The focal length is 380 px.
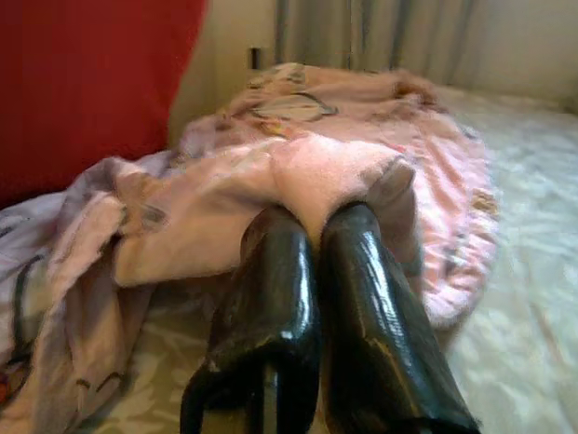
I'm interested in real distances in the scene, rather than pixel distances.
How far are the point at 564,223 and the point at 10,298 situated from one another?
34.33 inches

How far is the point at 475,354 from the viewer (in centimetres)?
45.6

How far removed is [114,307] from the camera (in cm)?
39.6

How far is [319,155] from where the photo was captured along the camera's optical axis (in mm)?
94

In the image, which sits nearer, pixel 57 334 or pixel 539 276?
pixel 57 334

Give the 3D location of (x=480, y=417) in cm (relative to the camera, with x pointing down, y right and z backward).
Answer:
(21.0, 20.1, -39.3)

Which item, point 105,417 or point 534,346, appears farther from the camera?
point 534,346

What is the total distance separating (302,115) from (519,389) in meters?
0.73

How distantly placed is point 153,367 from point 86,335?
0.08m

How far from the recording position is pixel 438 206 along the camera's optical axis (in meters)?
0.69

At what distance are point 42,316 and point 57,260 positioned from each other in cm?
5.6

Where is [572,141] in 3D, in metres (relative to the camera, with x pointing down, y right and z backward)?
(-0.208, 0.777, -1.019)

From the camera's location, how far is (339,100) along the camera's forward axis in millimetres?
1040

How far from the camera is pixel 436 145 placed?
0.89 m

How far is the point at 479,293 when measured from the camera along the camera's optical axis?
0.54m

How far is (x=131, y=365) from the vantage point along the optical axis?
0.41 meters

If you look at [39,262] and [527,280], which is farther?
[527,280]

